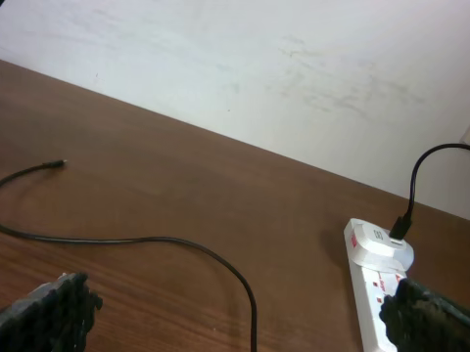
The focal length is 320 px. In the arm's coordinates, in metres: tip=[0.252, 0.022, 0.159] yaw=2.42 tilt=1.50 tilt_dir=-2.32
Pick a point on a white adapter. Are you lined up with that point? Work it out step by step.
White adapter: pixel (380, 254)
Going straight down, the gripper lands: below the picture
Gap right in the picture ≈ 0.191 m
Gap up in the picture ≈ 0.199 m
Picture right, in the arm's axes = (cos(yaw), sin(yaw)) = (cos(2.42), sin(2.42)) = (-0.751, 0.661)
Picture up, in the arm's axes = (-sin(yaw), cos(yaw)) = (-0.661, -0.751)
Move = gap right · picture right + gap up · picture up = 0.191 · (-0.751, 0.661) + 0.199 · (-0.661, -0.751) = (-0.275, -0.023) m
Target = tip + move = (0.252, 0.022) + (-0.275, -0.023) = (-0.023, -0.001) m
Distance to move = √((-0.275)² + (-0.023)²) = 0.276 m
Lined up (within 0.02 m)? 0.276 ≥ 0.02, so no
